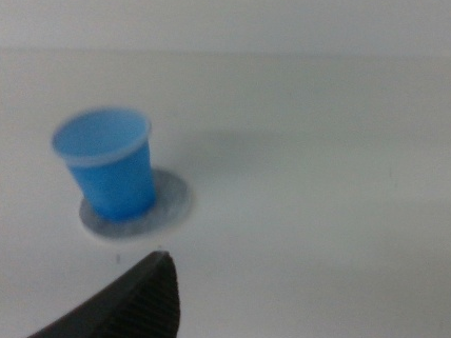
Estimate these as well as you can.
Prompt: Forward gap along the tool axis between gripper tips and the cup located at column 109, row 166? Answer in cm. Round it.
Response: Around 21 centimetres

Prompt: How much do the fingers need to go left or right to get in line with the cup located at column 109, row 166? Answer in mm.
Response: 138 millimetres to the left

